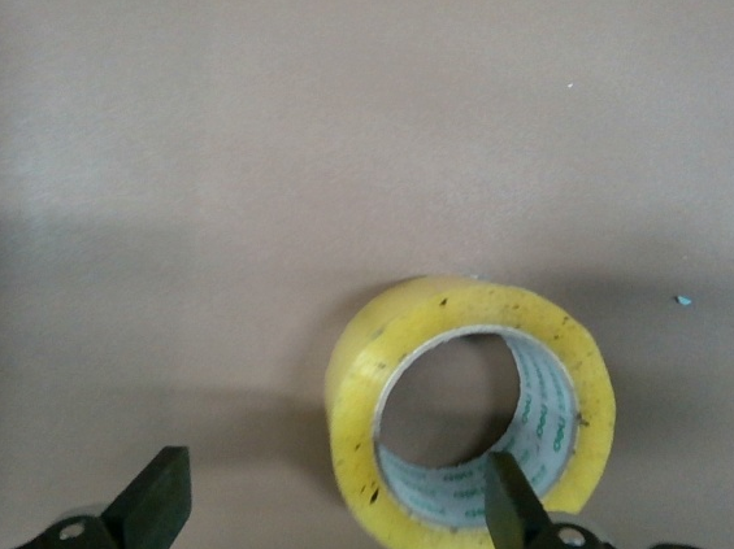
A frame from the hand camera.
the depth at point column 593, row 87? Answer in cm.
23
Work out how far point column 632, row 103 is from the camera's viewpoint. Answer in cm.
23
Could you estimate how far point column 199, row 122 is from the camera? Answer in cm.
21
